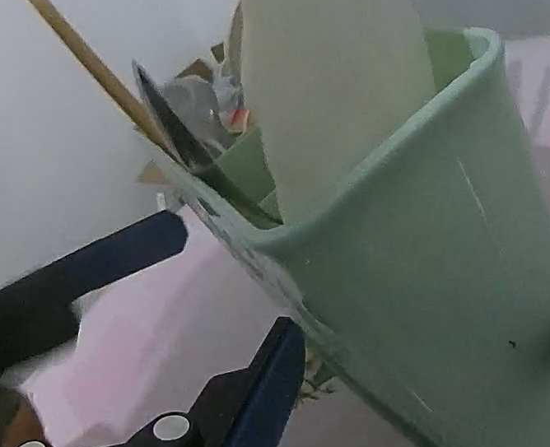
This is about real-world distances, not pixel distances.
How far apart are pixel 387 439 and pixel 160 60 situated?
1427mm

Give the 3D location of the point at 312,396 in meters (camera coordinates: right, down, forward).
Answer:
(0.017, 0.094, 0.266)

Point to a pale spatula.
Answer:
(331, 74)

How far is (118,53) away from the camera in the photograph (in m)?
1.390

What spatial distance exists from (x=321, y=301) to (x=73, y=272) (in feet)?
0.475

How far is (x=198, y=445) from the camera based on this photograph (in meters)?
0.085

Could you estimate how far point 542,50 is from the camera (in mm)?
400

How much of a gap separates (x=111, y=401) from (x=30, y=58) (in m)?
1.201

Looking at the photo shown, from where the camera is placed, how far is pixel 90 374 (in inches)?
17.31

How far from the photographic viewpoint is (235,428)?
90 mm

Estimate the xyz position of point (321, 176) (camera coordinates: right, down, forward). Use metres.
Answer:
(0.008, -0.008, 0.091)

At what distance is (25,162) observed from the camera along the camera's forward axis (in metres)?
1.298

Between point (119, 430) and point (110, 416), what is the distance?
25mm

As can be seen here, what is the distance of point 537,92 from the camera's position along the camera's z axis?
353 mm

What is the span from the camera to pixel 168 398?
344mm
